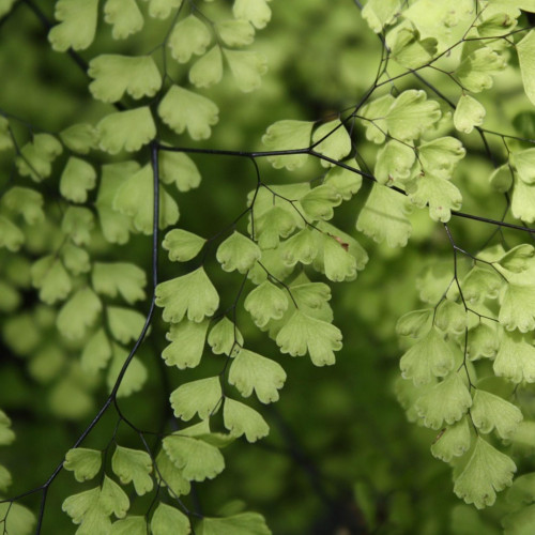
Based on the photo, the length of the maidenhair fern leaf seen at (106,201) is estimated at 2 cm.
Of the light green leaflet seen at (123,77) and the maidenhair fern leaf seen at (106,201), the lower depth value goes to the light green leaflet.
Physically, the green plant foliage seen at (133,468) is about 1 cm in length.
